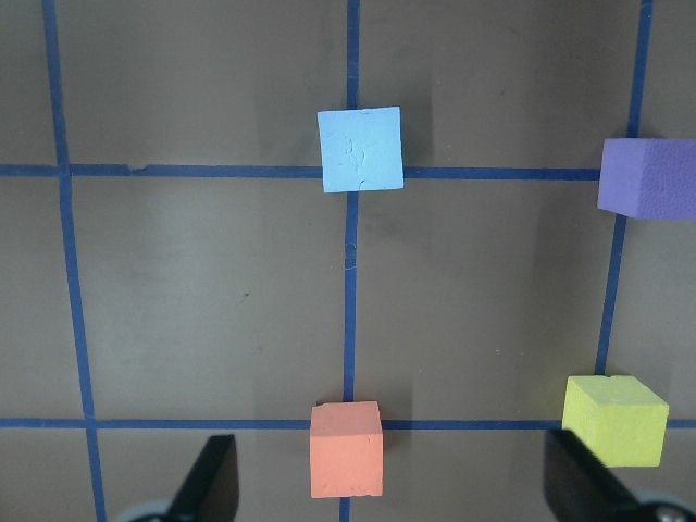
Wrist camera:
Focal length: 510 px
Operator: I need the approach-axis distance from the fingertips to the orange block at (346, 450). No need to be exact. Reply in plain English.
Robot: In the gripper's forward direction, the gap from the tips to the orange block at (346, 450) measures 25 centimetres.
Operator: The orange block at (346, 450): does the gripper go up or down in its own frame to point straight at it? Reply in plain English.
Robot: For pointing at the orange block at (346, 450), the required vertical shift in the gripper's own frame is down.
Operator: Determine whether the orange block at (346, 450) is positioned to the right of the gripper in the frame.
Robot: no
